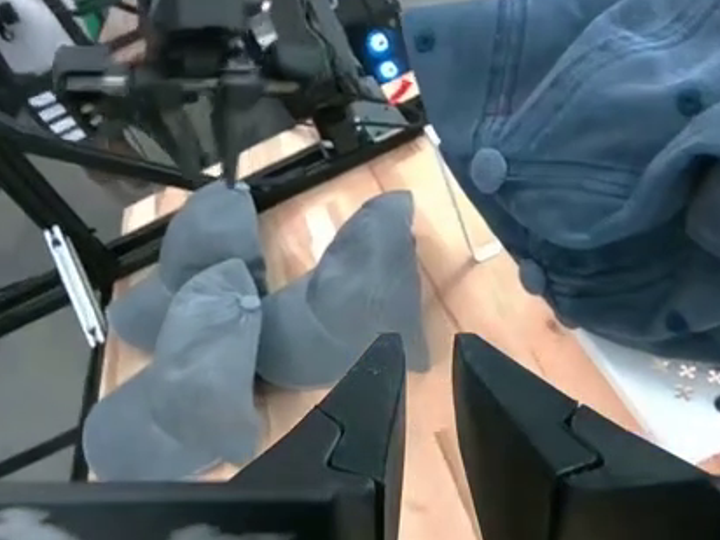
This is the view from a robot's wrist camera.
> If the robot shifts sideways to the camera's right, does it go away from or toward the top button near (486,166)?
Toward
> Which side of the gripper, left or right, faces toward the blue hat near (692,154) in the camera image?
Right
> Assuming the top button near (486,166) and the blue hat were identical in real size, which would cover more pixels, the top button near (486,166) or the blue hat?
The blue hat
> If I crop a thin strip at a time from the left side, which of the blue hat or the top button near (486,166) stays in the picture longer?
The blue hat
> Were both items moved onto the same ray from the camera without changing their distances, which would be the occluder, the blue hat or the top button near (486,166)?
The blue hat
